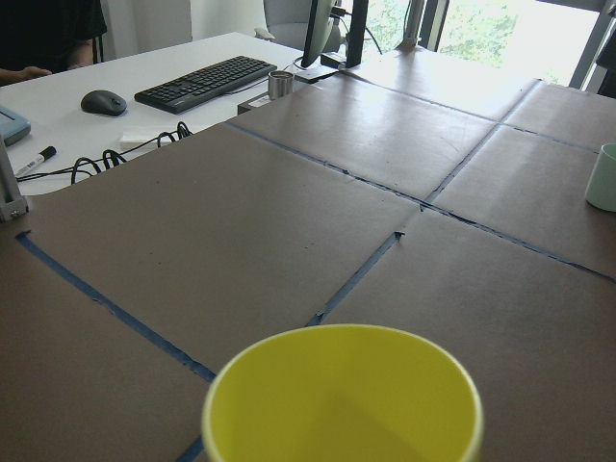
Who is nearer to the camera, the small metal cup seen at 280,86 or the keyboard seen at 207,84? Use a full sentence. -> Of the small metal cup seen at 280,86 and the keyboard seen at 207,84, the camera is closer to the small metal cup.
Find which of the spot at pixel 390,240 and the spot at pixel 307,51 lies farther from the camera. Use a full sentence. -> Of the spot at pixel 390,240 and the spot at pixel 307,51, the one farther from the camera is the spot at pixel 307,51.
